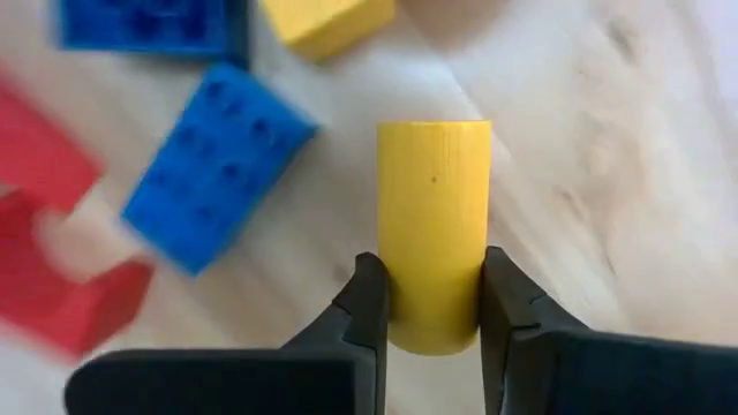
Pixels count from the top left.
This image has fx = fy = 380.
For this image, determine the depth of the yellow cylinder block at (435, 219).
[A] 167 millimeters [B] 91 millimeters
[B]
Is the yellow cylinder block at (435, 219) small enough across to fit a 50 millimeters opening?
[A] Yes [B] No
[A]
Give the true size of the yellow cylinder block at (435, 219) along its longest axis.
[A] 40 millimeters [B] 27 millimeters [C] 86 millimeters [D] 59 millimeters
[D]
